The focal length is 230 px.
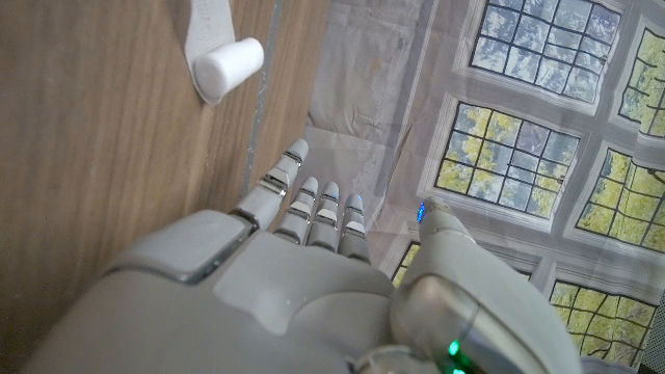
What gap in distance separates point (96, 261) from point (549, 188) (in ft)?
2.212

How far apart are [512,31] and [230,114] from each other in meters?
0.558

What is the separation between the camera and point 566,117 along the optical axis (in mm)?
470

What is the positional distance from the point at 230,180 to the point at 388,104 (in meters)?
0.368

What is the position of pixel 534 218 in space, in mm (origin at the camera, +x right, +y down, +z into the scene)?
(421, 46, 491)

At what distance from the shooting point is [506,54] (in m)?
0.453

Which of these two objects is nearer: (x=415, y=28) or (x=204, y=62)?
(x=204, y=62)

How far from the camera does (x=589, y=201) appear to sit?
49.4cm

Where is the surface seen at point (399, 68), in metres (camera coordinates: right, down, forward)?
(0.125, -0.235, 0.461)

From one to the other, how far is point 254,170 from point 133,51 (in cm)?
15.8

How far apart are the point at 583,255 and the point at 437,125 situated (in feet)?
1.409

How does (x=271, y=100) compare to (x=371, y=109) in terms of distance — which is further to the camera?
(x=371, y=109)

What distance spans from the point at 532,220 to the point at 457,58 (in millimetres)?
350

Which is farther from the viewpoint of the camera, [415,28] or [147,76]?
[415,28]

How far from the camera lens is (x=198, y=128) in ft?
0.465

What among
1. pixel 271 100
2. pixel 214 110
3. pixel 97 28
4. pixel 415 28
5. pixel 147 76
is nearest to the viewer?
pixel 97 28

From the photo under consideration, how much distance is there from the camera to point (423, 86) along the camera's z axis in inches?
18.13

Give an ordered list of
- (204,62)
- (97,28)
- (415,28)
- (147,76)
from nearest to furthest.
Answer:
(97,28)
(147,76)
(204,62)
(415,28)

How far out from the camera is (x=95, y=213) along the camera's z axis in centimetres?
9.1

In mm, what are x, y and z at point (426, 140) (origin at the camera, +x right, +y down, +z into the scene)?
(182, -102, 468)

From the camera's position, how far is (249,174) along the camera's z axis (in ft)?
0.782

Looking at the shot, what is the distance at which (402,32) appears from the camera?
457mm

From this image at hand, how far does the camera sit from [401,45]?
459 millimetres
